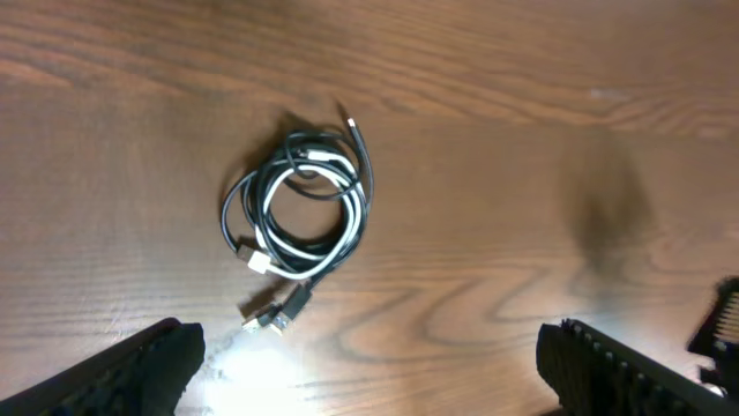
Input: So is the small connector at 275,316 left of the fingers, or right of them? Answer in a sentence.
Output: Aligning the TCP with the small connector at 275,316 requires a shift to the left.
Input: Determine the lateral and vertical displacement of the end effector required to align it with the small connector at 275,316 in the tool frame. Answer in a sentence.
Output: The sideways and vertical offset from the gripper's axis to the small connector at 275,316 is 8.2 cm left and 15.0 cm down.
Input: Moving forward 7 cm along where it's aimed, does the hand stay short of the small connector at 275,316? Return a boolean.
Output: True
